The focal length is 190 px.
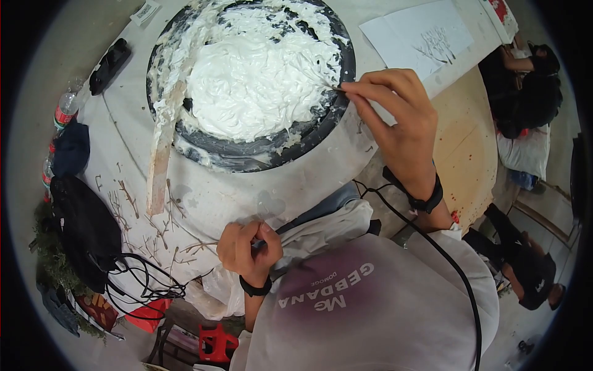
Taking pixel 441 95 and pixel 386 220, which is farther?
pixel 386 220

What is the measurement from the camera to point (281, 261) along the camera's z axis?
0.393m

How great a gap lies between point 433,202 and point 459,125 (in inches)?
24.90

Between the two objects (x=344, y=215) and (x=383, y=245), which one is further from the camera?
(x=344, y=215)

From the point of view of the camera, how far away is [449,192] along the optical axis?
0.618 meters

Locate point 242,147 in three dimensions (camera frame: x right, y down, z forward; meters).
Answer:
(-0.064, -0.040, 0.216)

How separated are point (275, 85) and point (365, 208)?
0.351 m

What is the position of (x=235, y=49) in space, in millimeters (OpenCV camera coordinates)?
(-70, -153, 173)

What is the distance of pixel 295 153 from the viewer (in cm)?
22.8

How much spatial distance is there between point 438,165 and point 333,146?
0.568 metres

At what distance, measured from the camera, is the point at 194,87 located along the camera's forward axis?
184 mm

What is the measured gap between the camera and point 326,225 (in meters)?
0.389

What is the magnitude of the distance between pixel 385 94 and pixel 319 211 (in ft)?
0.911

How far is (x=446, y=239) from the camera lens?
218 mm

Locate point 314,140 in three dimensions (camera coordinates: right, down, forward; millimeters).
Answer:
(22, -50, 227)

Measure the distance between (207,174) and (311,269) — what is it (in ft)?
0.780

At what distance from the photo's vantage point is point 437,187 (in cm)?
20.7

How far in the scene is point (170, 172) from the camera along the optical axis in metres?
0.249

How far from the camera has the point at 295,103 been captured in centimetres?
20.6

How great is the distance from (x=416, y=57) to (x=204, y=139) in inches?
15.37

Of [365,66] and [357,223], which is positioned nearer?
[365,66]

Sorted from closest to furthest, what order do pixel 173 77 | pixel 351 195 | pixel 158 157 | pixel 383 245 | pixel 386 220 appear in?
pixel 173 77
pixel 158 157
pixel 383 245
pixel 351 195
pixel 386 220

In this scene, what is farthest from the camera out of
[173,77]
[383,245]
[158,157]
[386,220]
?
[386,220]
